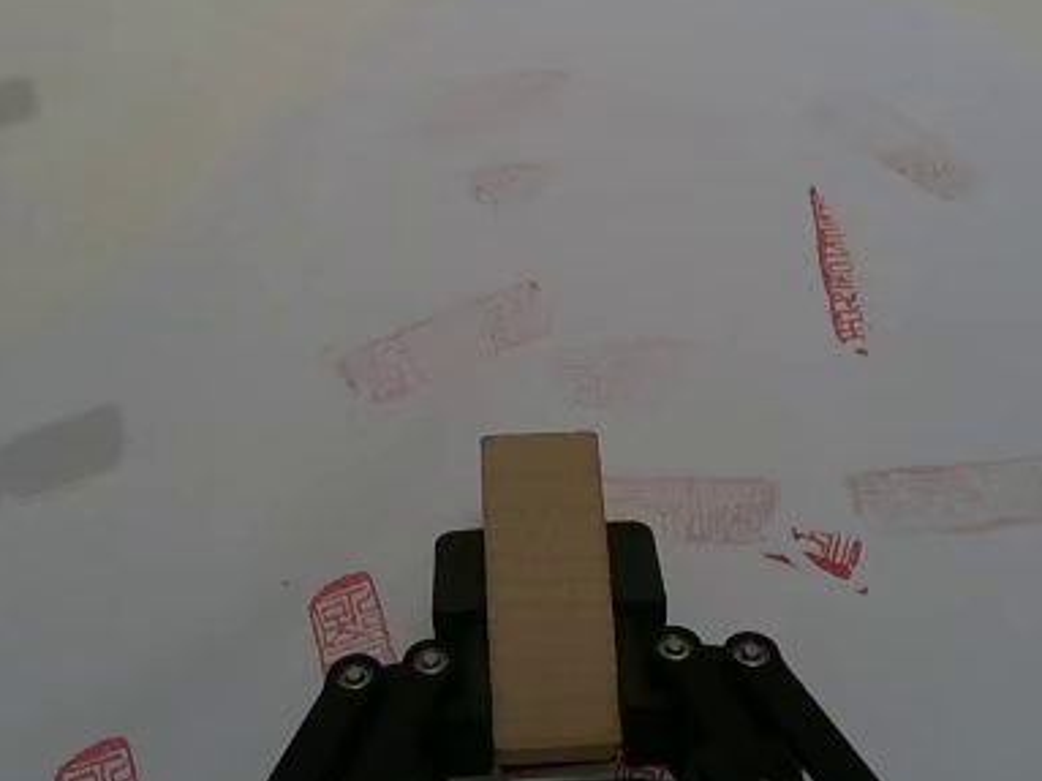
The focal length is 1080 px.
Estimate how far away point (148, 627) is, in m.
0.176
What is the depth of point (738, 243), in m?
0.205
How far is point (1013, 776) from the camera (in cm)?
16.8
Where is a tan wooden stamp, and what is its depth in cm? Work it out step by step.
Location: (545, 504)
Endpoints: (542, 435), (558, 763)
Size in the image = sqrt((558 - 542)**2 + (763 - 435)**2) = 328 px
Physical size ~ 4.7 cm
Depth = focal length * physical size / size in the image = 1080 * 4.7 / 328 = 15.5 cm
